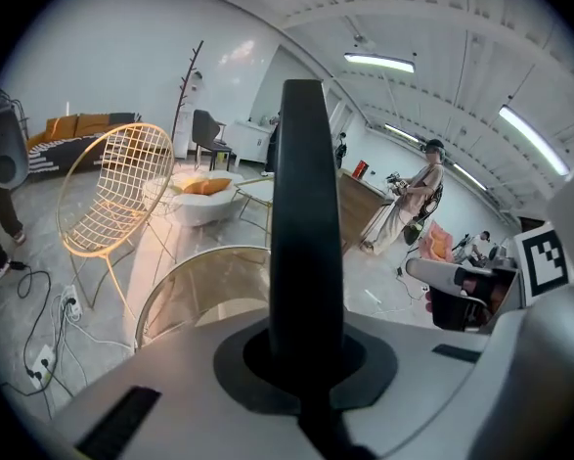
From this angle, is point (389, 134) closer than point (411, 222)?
No

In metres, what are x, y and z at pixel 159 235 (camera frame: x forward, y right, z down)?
(0.894, -0.914, 0.039)

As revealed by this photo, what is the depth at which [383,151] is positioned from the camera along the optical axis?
13.292 feet

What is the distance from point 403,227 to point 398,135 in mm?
4242

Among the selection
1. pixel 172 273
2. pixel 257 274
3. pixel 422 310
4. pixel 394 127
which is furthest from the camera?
pixel 394 127

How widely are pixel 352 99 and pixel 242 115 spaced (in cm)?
329.7

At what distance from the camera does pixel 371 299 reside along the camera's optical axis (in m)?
1.16

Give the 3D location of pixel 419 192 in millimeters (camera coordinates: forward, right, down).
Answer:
(1217, 1420, -409)

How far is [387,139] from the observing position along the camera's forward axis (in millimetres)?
3860

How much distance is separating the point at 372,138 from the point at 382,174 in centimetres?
136.5

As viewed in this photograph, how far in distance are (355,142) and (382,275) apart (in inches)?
194.13

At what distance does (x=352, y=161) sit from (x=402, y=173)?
1.76 m

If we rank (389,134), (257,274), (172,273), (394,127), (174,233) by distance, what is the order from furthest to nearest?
(389,134) > (394,127) > (174,233) > (257,274) > (172,273)

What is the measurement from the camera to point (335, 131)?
4.02 meters

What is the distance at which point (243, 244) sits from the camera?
1.15 meters

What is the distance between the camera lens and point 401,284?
1.48m

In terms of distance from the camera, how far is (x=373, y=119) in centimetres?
381.1

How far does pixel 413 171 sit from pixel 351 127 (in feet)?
8.19

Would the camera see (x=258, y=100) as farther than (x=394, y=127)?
No

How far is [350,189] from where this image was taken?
1265mm

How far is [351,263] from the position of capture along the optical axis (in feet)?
4.91

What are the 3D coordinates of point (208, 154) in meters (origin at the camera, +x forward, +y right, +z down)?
(2.513, -1.519, -1.448)

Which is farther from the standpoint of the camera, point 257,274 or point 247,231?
point 247,231
